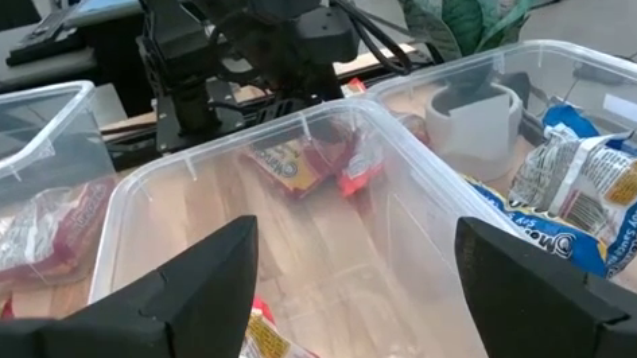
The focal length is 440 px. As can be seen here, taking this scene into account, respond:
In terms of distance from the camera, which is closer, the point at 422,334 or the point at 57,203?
the point at 422,334

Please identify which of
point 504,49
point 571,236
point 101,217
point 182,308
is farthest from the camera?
point 101,217

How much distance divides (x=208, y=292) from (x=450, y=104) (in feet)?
1.121

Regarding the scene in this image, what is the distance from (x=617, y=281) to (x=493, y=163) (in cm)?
14.0

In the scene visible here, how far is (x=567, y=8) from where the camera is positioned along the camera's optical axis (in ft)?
10.085

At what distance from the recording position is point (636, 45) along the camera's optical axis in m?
2.413

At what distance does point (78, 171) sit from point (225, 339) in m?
0.419

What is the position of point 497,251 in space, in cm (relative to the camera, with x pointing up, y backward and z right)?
(-1.4, -8.7, 3.6)

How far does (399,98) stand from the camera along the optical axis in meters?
0.352

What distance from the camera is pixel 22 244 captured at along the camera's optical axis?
0.413 meters

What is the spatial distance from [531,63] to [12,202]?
1.526ft

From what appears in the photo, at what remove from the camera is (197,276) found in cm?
7.3

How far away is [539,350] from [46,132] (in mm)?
412

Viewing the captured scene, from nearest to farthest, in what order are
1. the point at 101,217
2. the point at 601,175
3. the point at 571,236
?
the point at 571,236
the point at 601,175
the point at 101,217

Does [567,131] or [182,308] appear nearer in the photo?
[182,308]

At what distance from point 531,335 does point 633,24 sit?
335.6 cm

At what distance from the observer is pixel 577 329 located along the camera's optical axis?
0.066 meters

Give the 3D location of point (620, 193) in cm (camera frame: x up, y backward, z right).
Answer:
(-0.9, -28.5, 19.8)

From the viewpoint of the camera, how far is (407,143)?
274 millimetres

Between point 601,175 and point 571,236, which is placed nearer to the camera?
point 571,236

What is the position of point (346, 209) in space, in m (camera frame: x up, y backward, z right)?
(-0.026, -0.380, 0.025)

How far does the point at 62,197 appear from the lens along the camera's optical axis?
41.4cm

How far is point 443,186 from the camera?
23.8 centimetres
